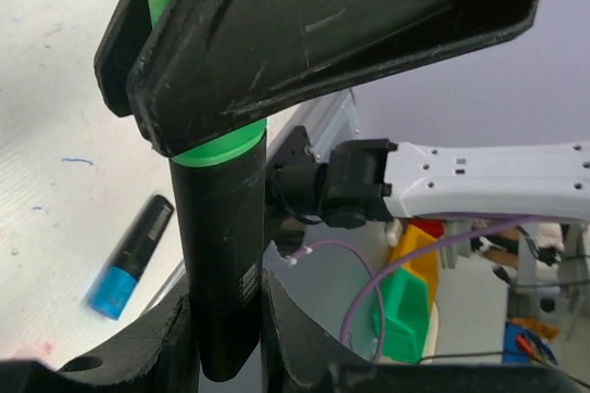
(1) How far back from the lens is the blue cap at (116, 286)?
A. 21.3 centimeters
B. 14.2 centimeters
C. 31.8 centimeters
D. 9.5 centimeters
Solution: C
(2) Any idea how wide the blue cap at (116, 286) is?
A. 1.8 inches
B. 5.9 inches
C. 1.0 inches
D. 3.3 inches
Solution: C
